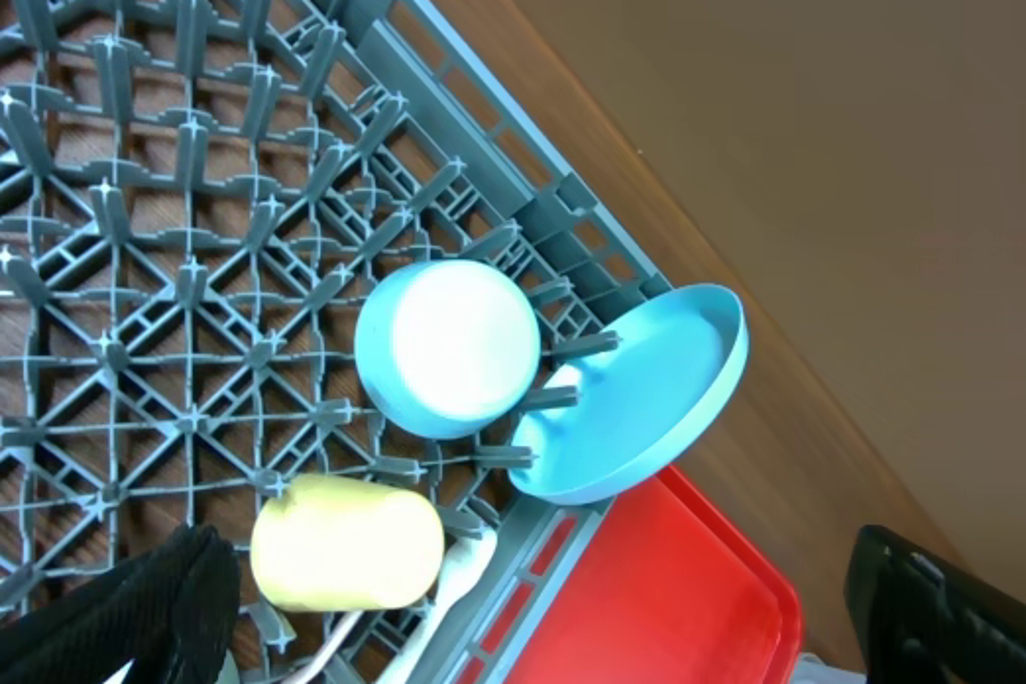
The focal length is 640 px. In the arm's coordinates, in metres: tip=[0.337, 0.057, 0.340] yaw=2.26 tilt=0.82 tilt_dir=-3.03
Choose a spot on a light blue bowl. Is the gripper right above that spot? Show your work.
Light blue bowl: pixel (657, 384)
Where the gripper would land: (273, 492)
Error right in the image ≈ 0.215 m
Error up in the image ≈ 0.065 m
Image right, in the arm's axes = (cos(yaw), sin(yaw)) = (cos(2.26), sin(2.26)) = (-0.636, 0.772)
Image up, in the arm's axes = (-sin(yaw), cos(yaw)) = (-0.772, -0.636)
Move = error right · image right + error up · image up = 0.215 · (-0.636, 0.772) + 0.065 · (-0.772, -0.636) = (-0.187, 0.125) m
Target = tip + move = (0.337, 0.057) + (-0.187, 0.125) = (0.150, 0.182) m
Length of the move = √((-0.187)² + 0.125²) = 0.225 m
Lined up (within 0.02 m)? 0.225 ≥ 0.02, so no
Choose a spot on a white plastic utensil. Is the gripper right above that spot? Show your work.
White plastic utensil: pixel (466, 561)
Where the gripper would land: (273, 492)
Error right in the image ≈ 0.130 m
Error up in the image ≈ -0.048 m
Image right, in the arm's axes = (cos(yaw), sin(yaw)) = (cos(2.26), sin(2.26)) = (-0.636, 0.772)
Image up, in the arm's axes = (-sin(yaw), cos(yaw)) = (-0.772, -0.636)
Move = error right · image right + error up · image up = 0.130 · (-0.636, 0.772) + (-0.048) · (-0.772, -0.636) = (-0.046, 0.131) m
Target = tip + move = (0.337, 0.057) + (-0.046, 0.131) = (0.291, 0.188) m
Length of the move = √((-0.046)² + 0.131²) = 0.139 m
Lined up (within 0.02 m)? 0.139 ≥ 0.02, so no
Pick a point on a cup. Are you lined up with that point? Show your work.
Cup: pixel (449, 348)
Where the gripper would land: (273, 492)
Error right in the image ≈ 0.089 m
Error up in the image ≈ 0.081 m
Image right, in the arm's axes = (cos(yaw), sin(yaw)) = (cos(2.26), sin(2.26)) = (-0.636, 0.772)
Image up, in the arm's axes = (-sin(yaw), cos(yaw)) = (-0.772, -0.636)
Move = error right · image right + error up · image up = 0.089 · (-0.636, 0.772) + 0.081 · (-0.772, -0.636) = (-0.119, 0.017) m
Target = tip + move = (0.337, 0.057) + (-0.119, 0.017) = (0.218, 0.074) m
Length of the move = √((-0.119)² + 0.017²) = 0.120 m
Lined up (within 0.02 m)? 0.120 ≥ 0.02, so no
